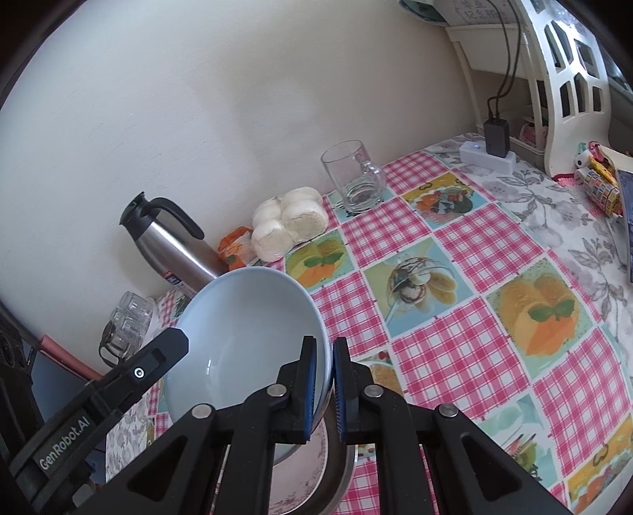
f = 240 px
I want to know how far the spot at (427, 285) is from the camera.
I'd estimate 11.3 in.
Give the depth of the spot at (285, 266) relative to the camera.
17.3 in or so.
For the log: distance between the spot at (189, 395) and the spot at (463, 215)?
Around 15.7 in, point to point.
